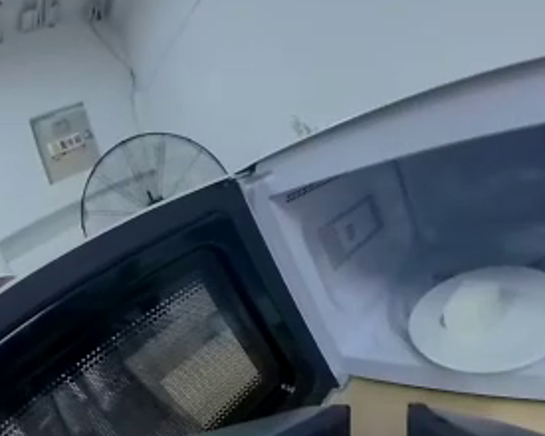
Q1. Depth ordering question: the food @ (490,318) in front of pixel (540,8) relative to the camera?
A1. No

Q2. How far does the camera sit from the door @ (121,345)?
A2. It's about 20.3 cm away.

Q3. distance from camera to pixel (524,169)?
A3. The camera is 30.0 cm from pixel (524,169).

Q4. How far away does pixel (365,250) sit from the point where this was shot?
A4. Depth: 38.7 cm.

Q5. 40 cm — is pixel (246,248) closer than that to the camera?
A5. Yes

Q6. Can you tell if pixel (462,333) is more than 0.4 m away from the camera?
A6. No

